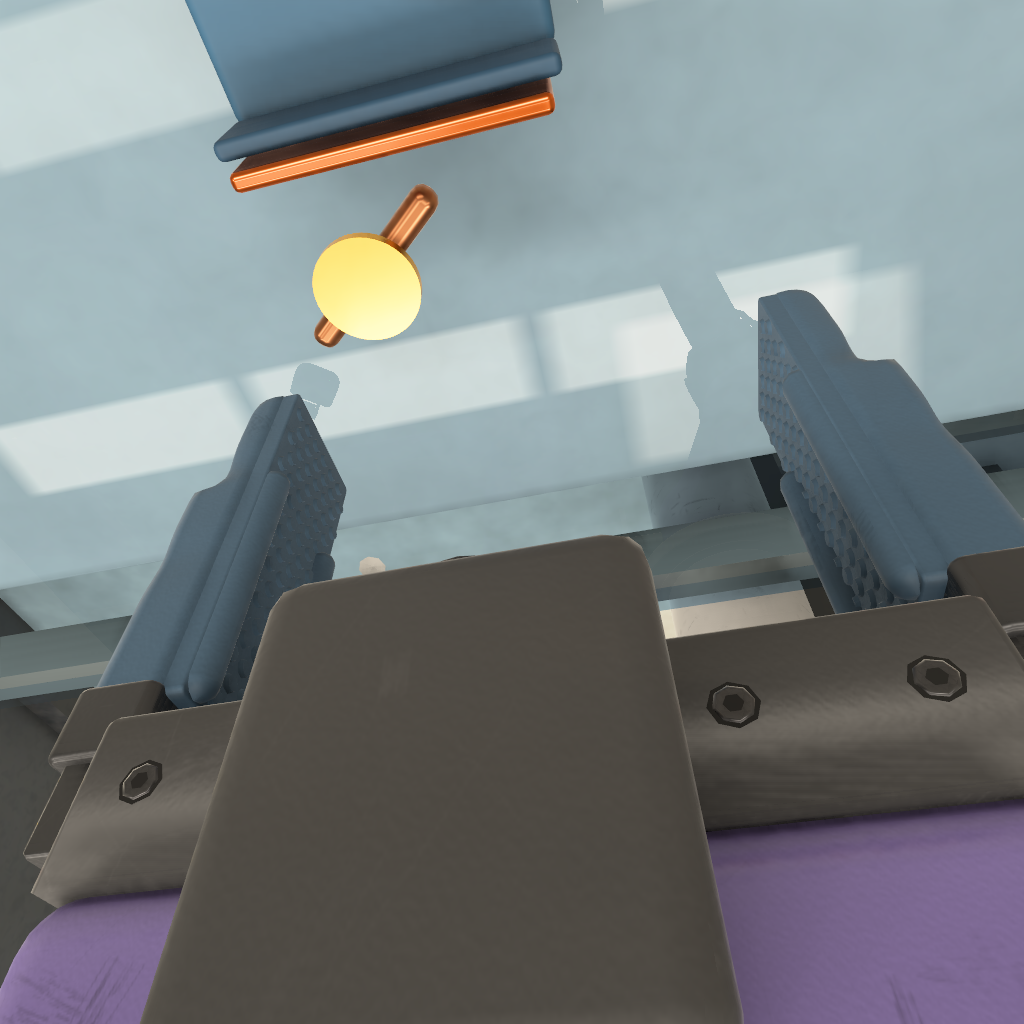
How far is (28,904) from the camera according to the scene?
184.0 centimetres

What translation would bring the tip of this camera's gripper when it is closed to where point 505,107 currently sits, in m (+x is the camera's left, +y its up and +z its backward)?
(0.007, 0.125, -0.110)

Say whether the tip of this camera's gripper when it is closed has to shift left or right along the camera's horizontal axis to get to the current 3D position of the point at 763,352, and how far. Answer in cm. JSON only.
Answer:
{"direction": "right", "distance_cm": 4.5}

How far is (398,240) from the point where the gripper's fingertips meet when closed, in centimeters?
21.8

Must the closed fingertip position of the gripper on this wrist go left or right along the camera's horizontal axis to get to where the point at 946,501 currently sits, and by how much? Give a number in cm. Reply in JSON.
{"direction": "right", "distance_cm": 5.0}

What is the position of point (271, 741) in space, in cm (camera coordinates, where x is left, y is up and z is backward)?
(1.6, -1.5, -4.9)

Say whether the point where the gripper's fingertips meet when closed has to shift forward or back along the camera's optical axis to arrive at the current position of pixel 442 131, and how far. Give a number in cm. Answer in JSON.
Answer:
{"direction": "forward", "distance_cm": 11.5}

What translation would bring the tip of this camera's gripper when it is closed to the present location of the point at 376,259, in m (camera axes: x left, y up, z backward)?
(0.068, 0.095, -0.183)

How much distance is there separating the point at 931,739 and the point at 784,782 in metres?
0.013

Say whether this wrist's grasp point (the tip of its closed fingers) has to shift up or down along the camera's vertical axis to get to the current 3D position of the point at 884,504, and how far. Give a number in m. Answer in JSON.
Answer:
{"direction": "down", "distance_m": 0.023}

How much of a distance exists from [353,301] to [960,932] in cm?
34.8

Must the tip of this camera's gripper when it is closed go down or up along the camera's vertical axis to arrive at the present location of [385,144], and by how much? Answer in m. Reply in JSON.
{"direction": "up", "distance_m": 0.116}

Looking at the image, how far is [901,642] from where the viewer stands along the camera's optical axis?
68 millimetres

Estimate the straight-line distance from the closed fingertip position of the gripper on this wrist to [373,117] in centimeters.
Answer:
18.5

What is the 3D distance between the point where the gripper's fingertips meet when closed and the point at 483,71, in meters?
0.180

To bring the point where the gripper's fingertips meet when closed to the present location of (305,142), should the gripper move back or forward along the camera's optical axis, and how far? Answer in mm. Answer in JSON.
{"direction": "forward", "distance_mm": 137}

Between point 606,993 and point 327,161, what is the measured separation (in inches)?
11.81

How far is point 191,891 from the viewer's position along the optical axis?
1.67 inches

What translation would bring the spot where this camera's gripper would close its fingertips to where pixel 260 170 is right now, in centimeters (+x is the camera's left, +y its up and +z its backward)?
(10.2, 10.9, -12.4)

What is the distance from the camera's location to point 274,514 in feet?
0.417
